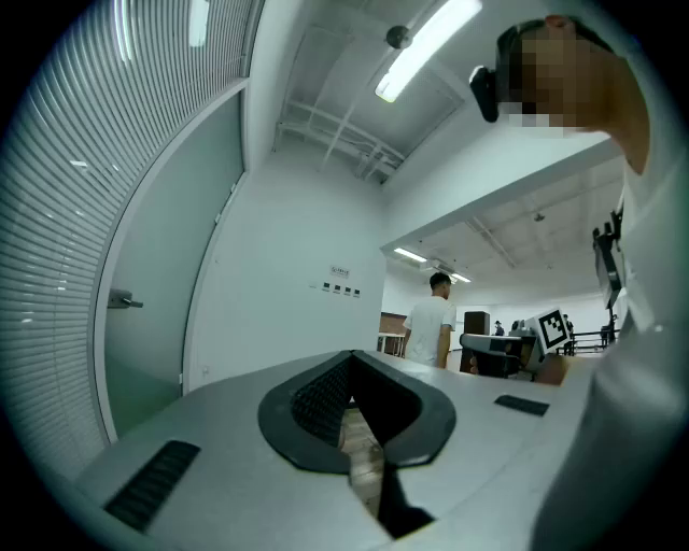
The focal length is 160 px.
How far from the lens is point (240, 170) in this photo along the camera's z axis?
4.012 feet

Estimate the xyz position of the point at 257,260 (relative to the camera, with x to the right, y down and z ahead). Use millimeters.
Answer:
(-897, -137, 1522)

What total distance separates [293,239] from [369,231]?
1.033 metres

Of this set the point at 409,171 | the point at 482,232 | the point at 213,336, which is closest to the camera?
the point at 213,336

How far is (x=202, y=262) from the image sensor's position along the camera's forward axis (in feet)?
3.475

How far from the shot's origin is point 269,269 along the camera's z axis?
1563mm

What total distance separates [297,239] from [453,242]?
13.129ft

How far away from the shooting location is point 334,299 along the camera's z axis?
181.1 cm

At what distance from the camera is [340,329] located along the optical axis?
70.35 inches

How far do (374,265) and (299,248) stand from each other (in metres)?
0.973

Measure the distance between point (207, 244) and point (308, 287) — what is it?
41.07 inches

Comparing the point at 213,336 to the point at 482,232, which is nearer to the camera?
the point at 213,336

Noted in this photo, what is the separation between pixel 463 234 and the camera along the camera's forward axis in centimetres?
336.9

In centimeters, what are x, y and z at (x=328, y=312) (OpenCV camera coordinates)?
(-19.4, 42.4, 176.2)

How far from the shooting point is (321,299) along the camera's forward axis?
5.734ft

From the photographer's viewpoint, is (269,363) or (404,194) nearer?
(269,363)

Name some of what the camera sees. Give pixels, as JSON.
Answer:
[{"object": "door", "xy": [163, 281]}]

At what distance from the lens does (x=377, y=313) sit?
202.3cm
